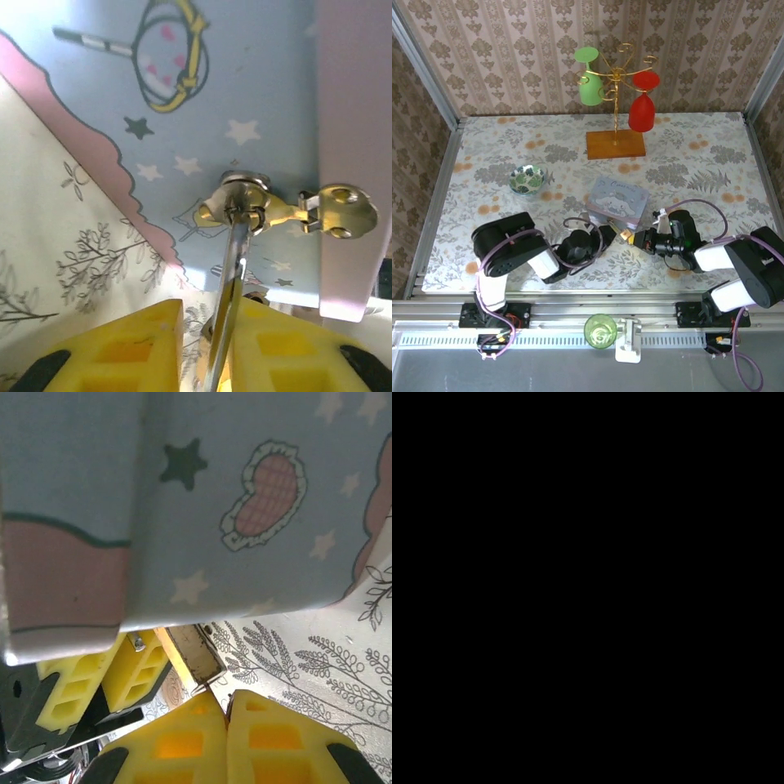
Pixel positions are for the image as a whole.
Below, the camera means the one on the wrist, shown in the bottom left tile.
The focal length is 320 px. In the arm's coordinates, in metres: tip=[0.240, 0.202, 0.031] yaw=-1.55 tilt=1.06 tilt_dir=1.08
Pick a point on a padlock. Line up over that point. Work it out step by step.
Padlock: at (192, 655)
Going straight down, the gripper lands at: (281, 695)
Error right in the image ≈ -0.011 m
Error up in the image ≈ 0.014 m
Image right, in the arm's axes = (cos(yaw), sin(yaw)) = (cos(-1.55), sin(-1.55)) = (0.021, -1.000)
Image up, in the arm's axes = (-sin(yaw), cos(yaw)) = (1.000, 0.021)
Move = error right × image right + error up × image up = -0.011 × (0.021, -1.000) + 0.014 × (1.000, 0.021) = (0.014, 0.011) m
Target = tip + move = (0.240, 0.202) + (0.014, 0.011) = (0.254, 0.213) m
Distance to move = √(0.014² + 0.011²) = 0.018 m
Already lined up (within 0.02 m)? 0.018 < 0.02, so yes
